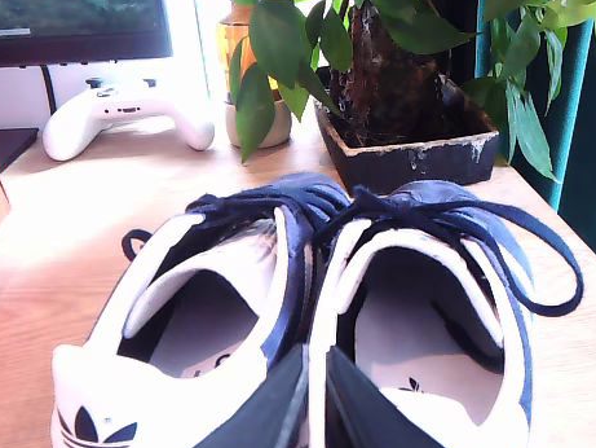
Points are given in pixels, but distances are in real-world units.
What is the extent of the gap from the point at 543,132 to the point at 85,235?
15.36 inches

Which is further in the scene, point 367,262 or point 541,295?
point 541,295

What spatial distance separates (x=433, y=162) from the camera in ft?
1.476

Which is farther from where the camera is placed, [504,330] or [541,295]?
[541,295]

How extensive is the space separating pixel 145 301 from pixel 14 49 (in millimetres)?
280

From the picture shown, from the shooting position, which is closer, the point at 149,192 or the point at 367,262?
the point at 367,262

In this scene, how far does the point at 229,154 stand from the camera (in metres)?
0.544

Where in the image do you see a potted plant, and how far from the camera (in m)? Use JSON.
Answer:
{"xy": [402, 69], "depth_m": 0.501}

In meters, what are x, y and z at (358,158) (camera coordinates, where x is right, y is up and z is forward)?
(0.046, 0.049, 0.441)

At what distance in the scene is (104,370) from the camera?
0.458ft

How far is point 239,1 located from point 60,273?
25.1 cm

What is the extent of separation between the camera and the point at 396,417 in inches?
3.74

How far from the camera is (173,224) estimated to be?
27.3 cm

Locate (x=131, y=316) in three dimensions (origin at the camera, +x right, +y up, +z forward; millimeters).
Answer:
(-69, -39, 246)

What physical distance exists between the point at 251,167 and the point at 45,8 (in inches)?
7.68

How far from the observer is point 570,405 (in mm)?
272

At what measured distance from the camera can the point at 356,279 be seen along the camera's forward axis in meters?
0.221

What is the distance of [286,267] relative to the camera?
0.236m

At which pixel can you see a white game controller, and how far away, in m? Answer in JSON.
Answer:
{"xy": [124, 106], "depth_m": 0.574}
